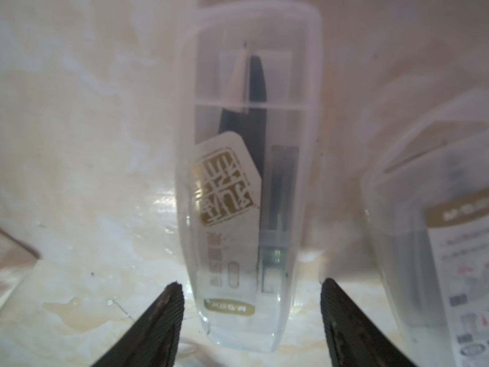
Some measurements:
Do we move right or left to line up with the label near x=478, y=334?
Right
